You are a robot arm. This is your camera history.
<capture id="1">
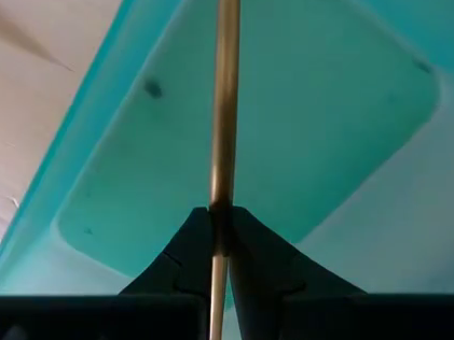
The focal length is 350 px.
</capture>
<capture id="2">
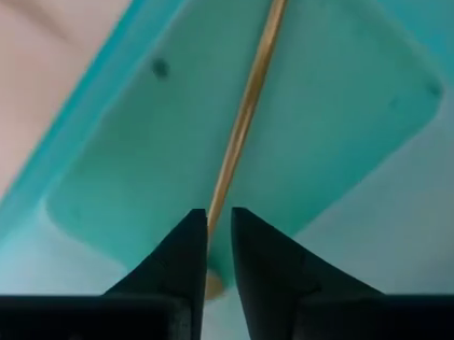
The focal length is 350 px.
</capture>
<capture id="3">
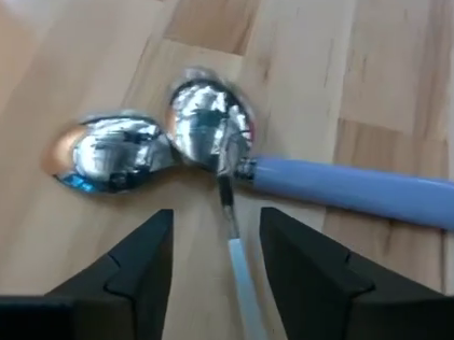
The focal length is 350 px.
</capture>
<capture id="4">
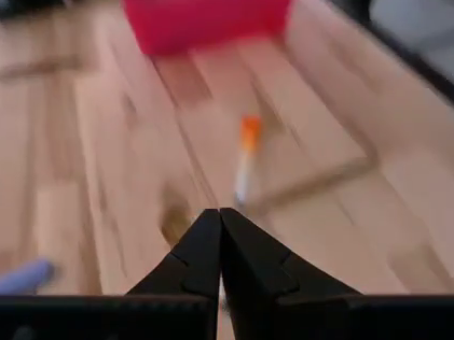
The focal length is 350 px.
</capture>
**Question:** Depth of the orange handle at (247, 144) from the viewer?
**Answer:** Approx. 0.299 m

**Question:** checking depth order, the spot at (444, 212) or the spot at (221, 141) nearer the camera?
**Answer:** The spot at (444, 212)

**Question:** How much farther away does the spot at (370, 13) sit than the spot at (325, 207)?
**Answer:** Approx. 0.148 m

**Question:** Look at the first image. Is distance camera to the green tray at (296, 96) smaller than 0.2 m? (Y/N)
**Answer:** Y

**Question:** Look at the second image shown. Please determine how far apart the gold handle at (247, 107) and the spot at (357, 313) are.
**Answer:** Approx. 0.112 m

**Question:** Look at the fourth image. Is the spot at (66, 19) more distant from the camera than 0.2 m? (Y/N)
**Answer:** Y

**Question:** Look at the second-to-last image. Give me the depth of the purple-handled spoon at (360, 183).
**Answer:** Approx. 0.130 m

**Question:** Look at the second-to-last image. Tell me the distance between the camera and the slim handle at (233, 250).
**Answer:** Approx. 0.124 m

